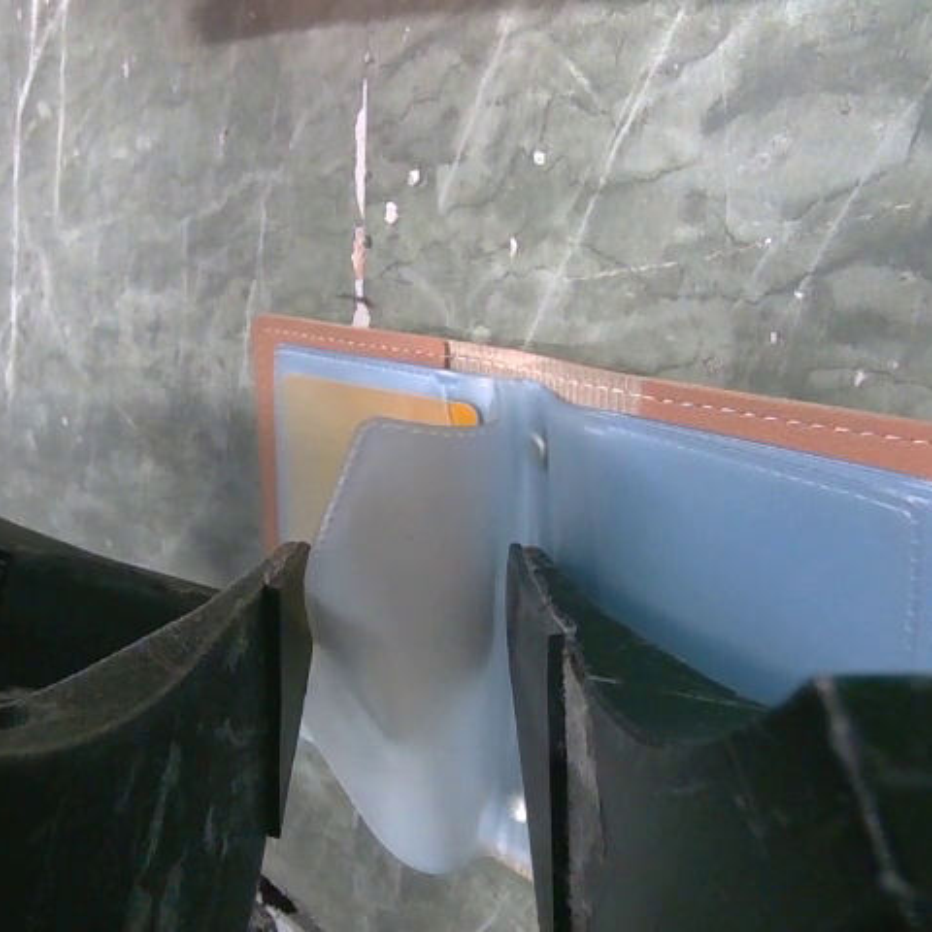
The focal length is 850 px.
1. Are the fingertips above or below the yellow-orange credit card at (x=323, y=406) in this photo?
below
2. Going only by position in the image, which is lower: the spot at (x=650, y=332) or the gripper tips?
the gripper tips
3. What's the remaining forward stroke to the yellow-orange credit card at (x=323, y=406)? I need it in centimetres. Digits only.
3.9
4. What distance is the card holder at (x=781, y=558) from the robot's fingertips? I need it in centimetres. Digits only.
6.2
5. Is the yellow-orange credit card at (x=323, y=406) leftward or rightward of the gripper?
left
